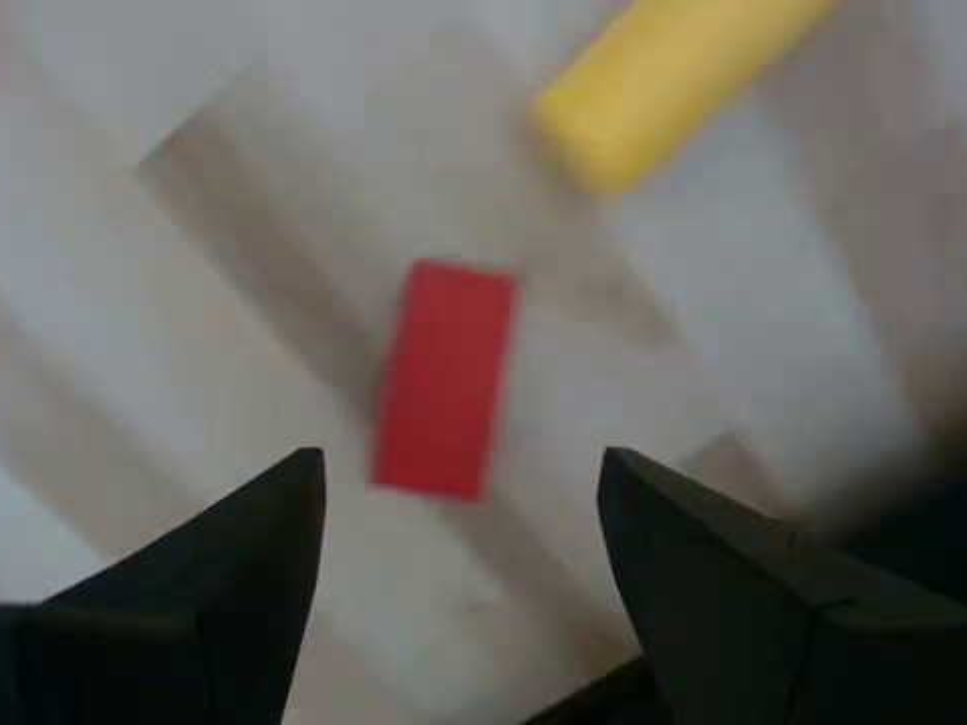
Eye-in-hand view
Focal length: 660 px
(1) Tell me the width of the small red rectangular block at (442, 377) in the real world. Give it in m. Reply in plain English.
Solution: 0.031 m or so.
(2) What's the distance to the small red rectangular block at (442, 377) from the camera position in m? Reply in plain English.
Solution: Maybe 0.176 m.
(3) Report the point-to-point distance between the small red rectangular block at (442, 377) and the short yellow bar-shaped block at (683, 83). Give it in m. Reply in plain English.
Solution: Just about 0.088 m.
